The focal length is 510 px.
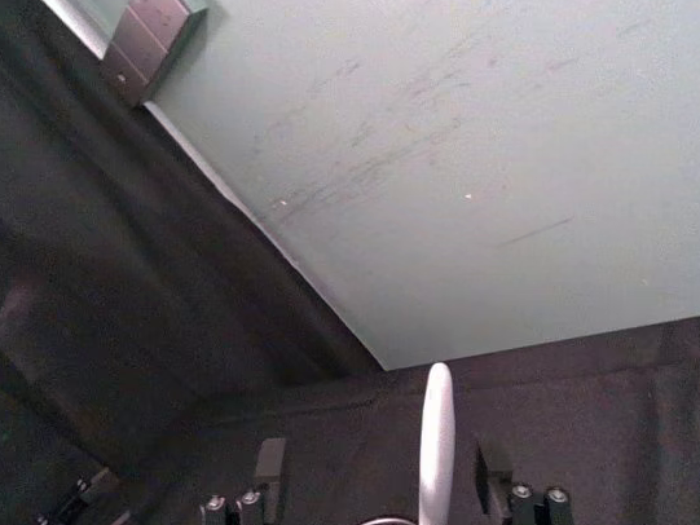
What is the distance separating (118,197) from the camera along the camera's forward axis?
0.92 m

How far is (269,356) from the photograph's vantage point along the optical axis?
3.374ft

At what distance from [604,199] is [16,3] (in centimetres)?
98.8

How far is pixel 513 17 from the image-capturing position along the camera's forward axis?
563 millimetres

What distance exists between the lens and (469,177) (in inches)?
28.21

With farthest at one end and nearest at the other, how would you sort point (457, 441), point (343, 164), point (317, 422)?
point (343, 164)
point (317, 422)
point (457, 441)

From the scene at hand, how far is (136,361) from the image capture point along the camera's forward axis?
36.62 inches

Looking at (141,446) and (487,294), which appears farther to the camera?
(141,446)

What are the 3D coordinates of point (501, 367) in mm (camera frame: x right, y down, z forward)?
(127, 88, 426)

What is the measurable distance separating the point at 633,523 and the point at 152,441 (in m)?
0.87

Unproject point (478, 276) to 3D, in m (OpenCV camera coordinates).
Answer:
(0.205, 0.022, 0.818)

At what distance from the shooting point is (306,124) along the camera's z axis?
31.39 inches

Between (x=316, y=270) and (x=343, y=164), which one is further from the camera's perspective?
(x=316, y=270)

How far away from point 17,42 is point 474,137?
0.78 meters

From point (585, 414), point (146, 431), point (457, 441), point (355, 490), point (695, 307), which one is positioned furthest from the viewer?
point (146, 431)

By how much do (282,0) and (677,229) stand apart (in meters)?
0.59

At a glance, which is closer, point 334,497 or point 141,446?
point 334,497

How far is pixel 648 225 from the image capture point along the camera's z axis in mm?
635

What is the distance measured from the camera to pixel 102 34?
2.883ft

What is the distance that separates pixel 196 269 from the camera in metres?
0.97

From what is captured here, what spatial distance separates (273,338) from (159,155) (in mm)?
412

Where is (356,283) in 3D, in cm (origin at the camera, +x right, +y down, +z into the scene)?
(1.2, 4.1, 97.6)

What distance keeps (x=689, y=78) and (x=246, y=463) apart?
643 mm
